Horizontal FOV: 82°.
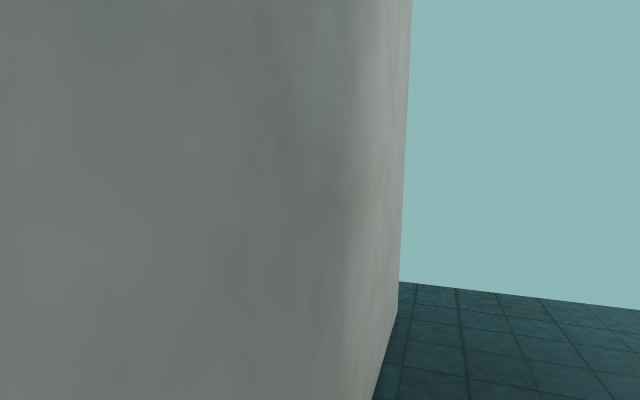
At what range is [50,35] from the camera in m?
0.215

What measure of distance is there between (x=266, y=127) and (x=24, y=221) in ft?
1.030

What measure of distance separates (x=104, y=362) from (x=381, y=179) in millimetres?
1305

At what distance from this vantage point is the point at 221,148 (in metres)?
0.389

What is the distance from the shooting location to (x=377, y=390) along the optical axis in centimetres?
163.1

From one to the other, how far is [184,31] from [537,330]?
103.93 inches

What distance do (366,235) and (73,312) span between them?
3.436ft

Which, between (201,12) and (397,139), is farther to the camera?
(397,139)

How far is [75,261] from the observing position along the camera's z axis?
0.238 meters

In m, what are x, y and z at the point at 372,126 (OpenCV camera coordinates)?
(0.175, -0.245, 1.230)

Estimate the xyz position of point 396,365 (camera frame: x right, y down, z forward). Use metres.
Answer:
(0.381, 0.825, 1.841)

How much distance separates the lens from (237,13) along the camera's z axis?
40.4 cm

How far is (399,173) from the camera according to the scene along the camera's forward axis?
215.4 cm

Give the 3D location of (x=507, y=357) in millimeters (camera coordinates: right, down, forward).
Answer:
(991, 832, 1952)

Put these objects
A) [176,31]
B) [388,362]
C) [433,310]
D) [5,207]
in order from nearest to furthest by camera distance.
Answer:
1. [5,207]
2. [176,31]
3. [388,362]
4. [433,310]

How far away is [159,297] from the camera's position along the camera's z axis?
0.313 m

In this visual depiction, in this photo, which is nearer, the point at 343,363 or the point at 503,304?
the point at 343,363

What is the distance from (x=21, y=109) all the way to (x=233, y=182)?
0.739ft

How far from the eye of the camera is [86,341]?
249 millimetres

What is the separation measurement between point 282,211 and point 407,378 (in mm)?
1509

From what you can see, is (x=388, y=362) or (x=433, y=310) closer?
(x=388, y=362)

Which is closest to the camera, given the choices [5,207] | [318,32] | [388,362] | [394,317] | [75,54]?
[5,207]

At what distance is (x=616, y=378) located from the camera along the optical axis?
178.2cm
